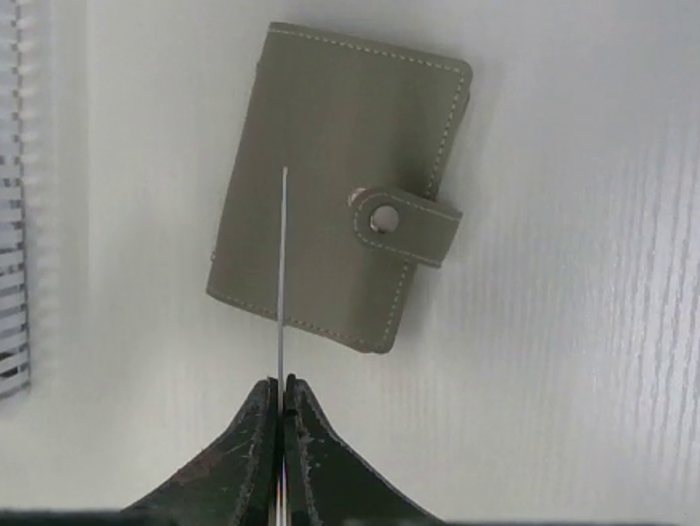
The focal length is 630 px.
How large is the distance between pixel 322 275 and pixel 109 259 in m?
0.106

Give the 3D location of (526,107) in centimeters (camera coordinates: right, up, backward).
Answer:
(5.9, 5.2, -22.1)

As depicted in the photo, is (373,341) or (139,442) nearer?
(373,341)

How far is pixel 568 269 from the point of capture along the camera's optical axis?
0.733 ft

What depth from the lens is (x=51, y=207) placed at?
27.7 centimetres

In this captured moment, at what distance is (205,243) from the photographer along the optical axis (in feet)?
0.848

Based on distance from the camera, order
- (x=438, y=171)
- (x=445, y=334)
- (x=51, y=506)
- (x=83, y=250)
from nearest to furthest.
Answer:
(x=438, y=171)
(x=445, y=334)
(x=83, y=250)
(x=51, y=506)

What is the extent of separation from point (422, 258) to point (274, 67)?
8.5 centimetres

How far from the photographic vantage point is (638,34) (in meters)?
0.210

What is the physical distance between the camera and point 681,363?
217 millimetres

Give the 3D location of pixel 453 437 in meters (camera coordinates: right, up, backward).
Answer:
(0.039, -0.067, -0.241)

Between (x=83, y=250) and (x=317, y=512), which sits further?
(x=83, y=250)

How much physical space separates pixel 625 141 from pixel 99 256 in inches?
8.38

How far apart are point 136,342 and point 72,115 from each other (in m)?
0.103

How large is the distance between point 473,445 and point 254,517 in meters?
0.183

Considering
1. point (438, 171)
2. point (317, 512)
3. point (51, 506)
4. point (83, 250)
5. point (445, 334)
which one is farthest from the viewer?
point (51, 506)

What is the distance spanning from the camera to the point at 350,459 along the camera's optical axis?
0.093m

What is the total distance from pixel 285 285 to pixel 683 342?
13.7 cm

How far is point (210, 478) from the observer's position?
0.274 feet

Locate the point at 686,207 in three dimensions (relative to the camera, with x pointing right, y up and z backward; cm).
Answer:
(10.8, 1.8, -21.2)

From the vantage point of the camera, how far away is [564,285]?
0.224 metres

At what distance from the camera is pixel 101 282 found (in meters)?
0.274

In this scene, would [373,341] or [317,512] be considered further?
[373,341]
